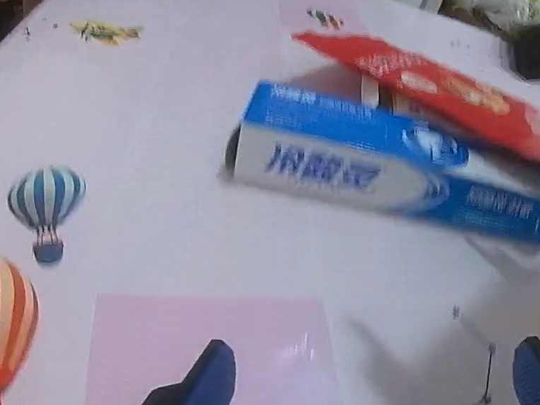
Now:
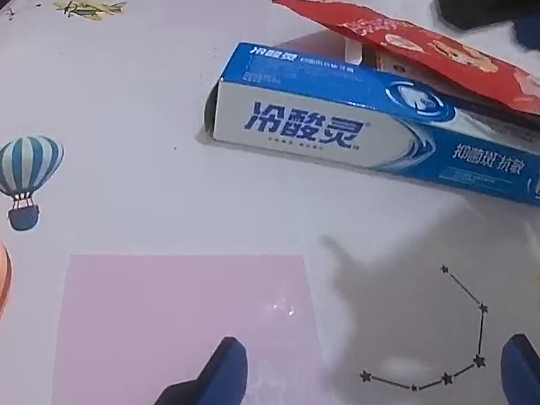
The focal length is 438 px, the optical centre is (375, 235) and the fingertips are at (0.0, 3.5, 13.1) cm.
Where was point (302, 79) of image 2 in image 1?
[322, 123]
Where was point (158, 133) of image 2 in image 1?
[179, 170]
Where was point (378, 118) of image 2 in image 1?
[394, 163]
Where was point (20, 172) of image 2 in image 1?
[42, 205]
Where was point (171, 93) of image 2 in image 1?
[190, 128]
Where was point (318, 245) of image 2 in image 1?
[337, 288]
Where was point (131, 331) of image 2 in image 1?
[159, 370]
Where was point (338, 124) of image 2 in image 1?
[356, 168]
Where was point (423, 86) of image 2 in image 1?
[437, 129]
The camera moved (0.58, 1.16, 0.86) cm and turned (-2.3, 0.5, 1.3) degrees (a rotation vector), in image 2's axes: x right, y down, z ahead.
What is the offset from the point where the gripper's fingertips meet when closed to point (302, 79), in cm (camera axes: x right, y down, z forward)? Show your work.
Same point in image 1: (322, 123)
Lens distortion: too large to triangulate
Depth by eye ~ 19.7 cm
Right of the camera ~ -3.5 cm
Down from the camera ~ -7.4 cm
Offset = (right, down, depth) - fingertips = (-3.5, -7.4, 19.7) - (0.0, 3.5, 13.1) = (-3.5, -10.9, 6.6) cm
Between the fingers? no
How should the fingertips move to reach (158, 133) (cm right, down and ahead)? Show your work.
Same point in image 1: (179, 170)
Lens distortion: too large to triangulate
Depth by eye ~ 19.2 cm
Right of the camera ~ -10.7 cm
Down from the camera ~ -5.0 cm
Offset = (right, down, depth) - fingertips = (-10.7, -5.0, 19.2) - (0.0, 3.5, 13.1) = (-10.7, -8.5, 6.1) cm
Between the fingers? no
